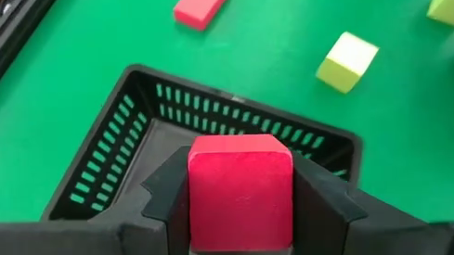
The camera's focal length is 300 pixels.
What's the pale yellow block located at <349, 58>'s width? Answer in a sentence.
The width across the pale yellow block located at <349, 58> works out to 1.2 in.
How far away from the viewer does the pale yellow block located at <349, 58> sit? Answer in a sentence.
The image puts the pale yellow block located at <349, 58> at a depth of 9.0 in.
